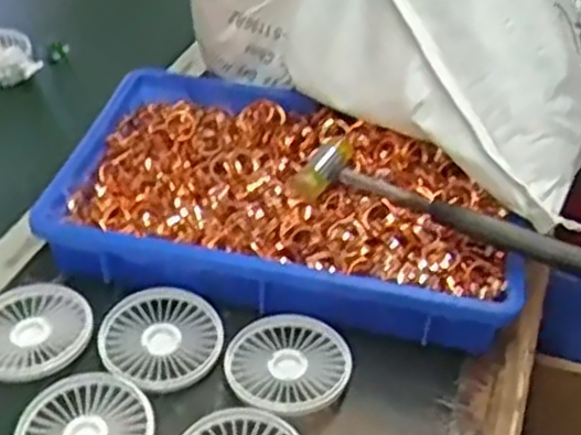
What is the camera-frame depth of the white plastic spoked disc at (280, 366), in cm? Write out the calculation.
Edges: (223, 366), (352, 366)
Actual size parallel to the image plane ~ 9.2 cm
Apparent size = 352 - 223 = 129 px
Focal length ~ 800 px
Distance from the camera = focal length * actual size / apparent size = 800 * 9.2 / 129 = 57.1 cm
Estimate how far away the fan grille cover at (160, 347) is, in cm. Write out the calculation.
Edges: (97, 340), (223, 340)
Actual size parallel to the image plane ~ 9.3 cm
Apparent size = 223 - 97 = 126 px
Distance from the camera = focal length * actual size / apparent size = 800 * 9.3 / 126 = 59.0 cm
